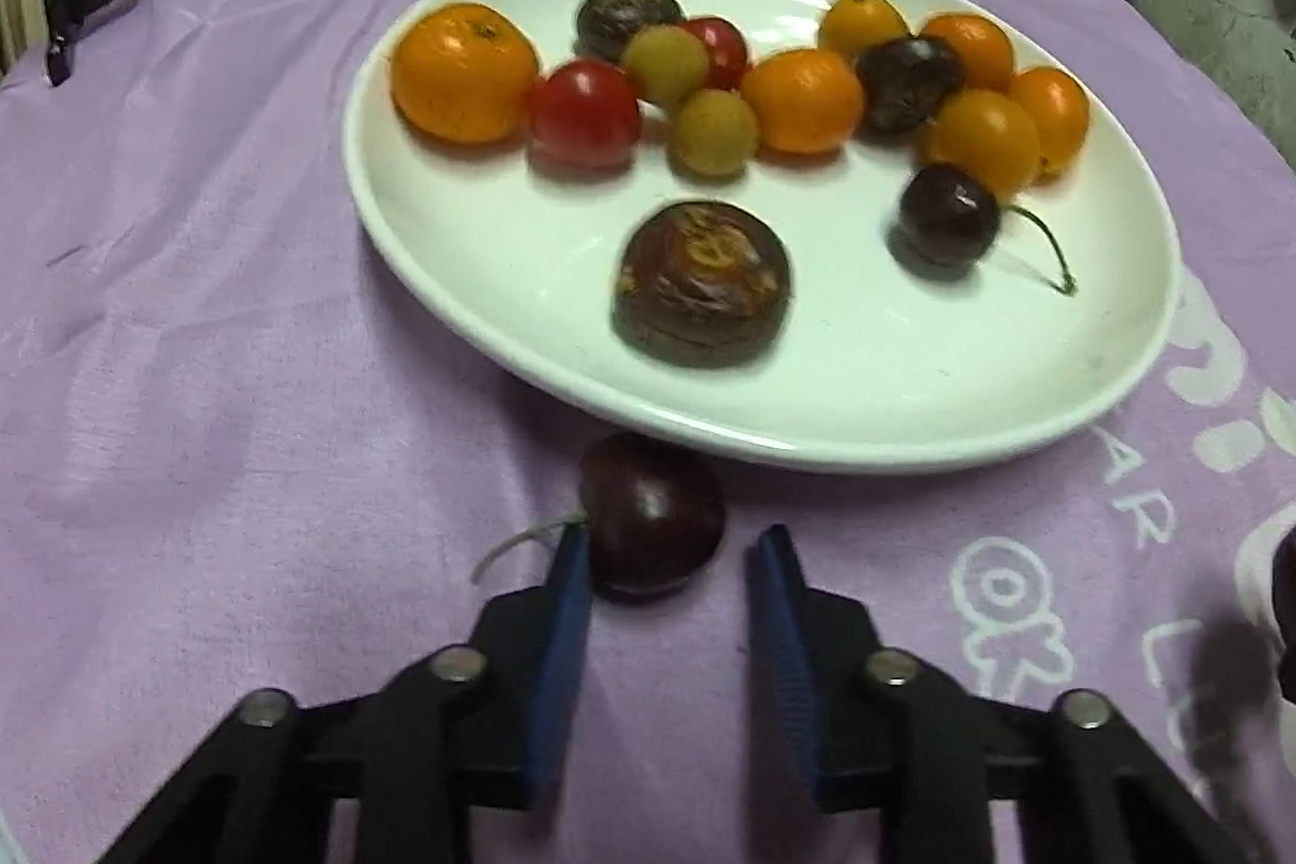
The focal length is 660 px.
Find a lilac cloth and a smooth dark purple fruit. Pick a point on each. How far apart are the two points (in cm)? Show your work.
Lilac cloth: at (147, 442), depth ≈ 12.4 cm
Smooth dark purple fruit: at (651, 499), depth ≈ 11.2 cm
Gap in the image plane ≈ 12.7 cm
Depth gap = 12.4 - 11.2 = 1.2 cm
Straight-line distance = sqrt(gap in the image plane^2 + depth gap^2) = sqrt(12.7^2 + 1.2^2) = 12.8 cm
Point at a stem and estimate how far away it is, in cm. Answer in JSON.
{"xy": [1036, 220], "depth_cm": 18.2}
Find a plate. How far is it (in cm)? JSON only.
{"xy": [888, 369], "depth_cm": 15.0}
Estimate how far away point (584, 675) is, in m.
0.112
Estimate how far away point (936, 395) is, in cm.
14.6
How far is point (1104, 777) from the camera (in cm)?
5.3
